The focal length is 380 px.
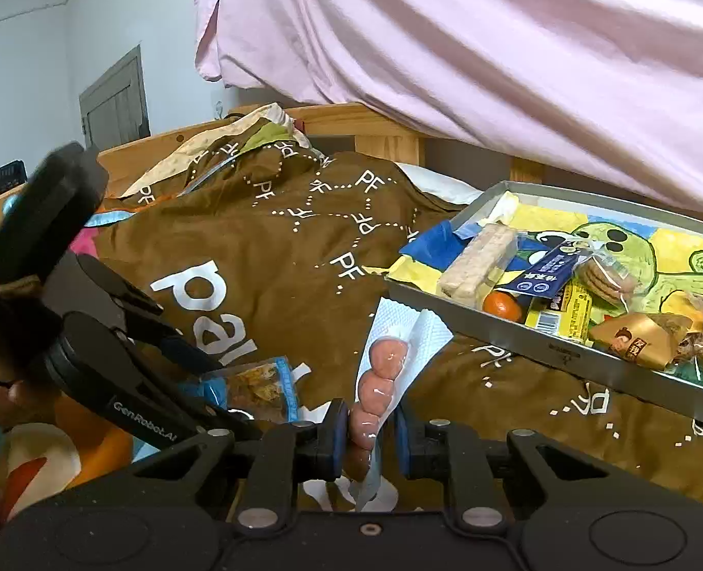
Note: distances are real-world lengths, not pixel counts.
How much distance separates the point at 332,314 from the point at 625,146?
0.373 m

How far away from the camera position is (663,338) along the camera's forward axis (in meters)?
0.166

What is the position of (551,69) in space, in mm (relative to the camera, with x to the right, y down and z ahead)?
(235, -269, 365)

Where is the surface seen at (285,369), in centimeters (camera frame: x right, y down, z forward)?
(-4.8, 6.0, 26.8)

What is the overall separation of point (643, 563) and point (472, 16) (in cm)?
55.3

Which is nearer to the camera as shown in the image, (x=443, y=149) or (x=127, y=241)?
(x=127, y=241)

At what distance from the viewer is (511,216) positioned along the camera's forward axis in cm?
43.8

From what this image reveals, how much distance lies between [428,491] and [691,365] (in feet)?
0.668

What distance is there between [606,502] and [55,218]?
0.180 m

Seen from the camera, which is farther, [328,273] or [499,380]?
[328,273]

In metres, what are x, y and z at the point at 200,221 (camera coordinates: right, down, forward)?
(-0.182, -0.079, 0.434)

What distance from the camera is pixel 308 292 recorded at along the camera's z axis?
1.253 feet

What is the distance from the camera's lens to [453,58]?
16.79 inches

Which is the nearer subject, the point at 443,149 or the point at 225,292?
the point at 225,292

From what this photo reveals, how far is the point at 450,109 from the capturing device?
46.1 centimetres

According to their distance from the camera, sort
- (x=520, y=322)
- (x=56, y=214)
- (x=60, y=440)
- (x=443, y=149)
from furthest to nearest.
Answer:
(x=443, y=149), (x=520, y=322), (x=60, y=440), (x=56, y=214)

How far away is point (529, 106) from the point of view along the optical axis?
0.392m

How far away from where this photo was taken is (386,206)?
0.469 metres

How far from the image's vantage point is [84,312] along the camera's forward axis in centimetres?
16.0

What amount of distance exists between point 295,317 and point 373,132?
0.365 meters

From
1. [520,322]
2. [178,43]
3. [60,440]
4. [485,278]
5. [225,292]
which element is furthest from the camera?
[178,43]

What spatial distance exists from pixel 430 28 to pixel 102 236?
48.5cm

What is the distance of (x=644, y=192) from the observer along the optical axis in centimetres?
34.3
